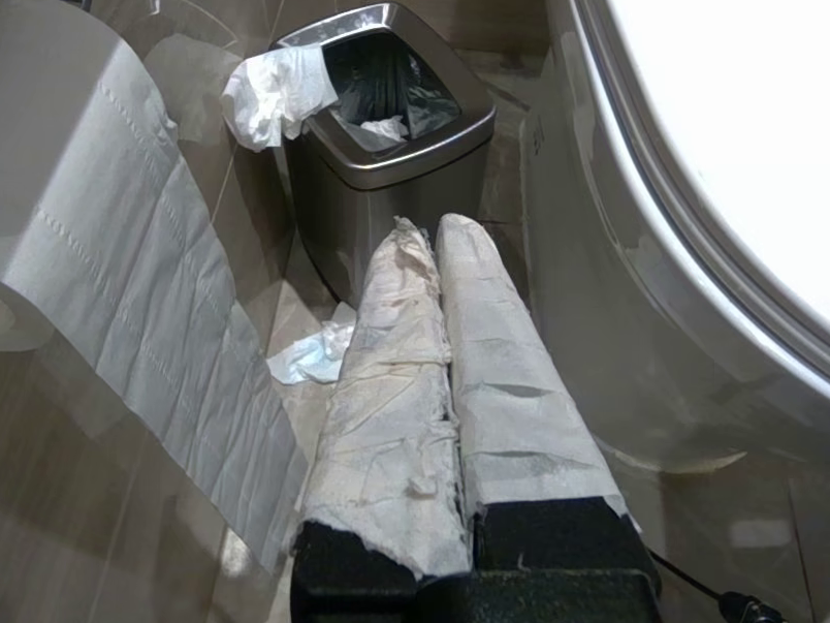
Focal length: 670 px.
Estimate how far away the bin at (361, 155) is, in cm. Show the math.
True size: about 20.4 cm
Edges: (288, 167), (491, 136)
Size in pixels = sqrt((491 - 288)^2 + (167 - 136)^2) = 205 px
Distance = focal length * true size / size in pixels = 670 * 20.4 / 205 = 66.7 cm
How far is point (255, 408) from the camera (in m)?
0.398
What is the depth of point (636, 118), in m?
0.420
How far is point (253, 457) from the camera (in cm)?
40.8
